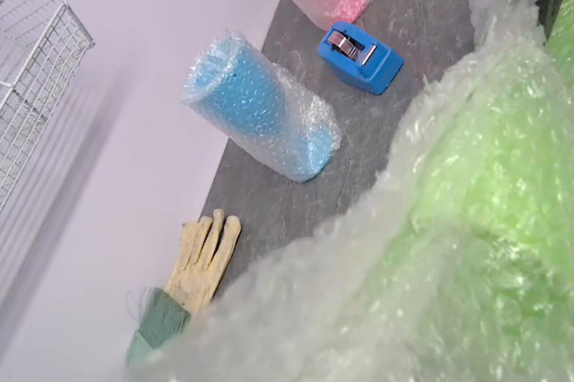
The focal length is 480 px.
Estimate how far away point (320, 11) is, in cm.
69.1
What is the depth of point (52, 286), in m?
0.646
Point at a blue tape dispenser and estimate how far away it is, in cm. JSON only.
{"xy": [366, 65], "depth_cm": 57.1}
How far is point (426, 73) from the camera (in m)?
0.544
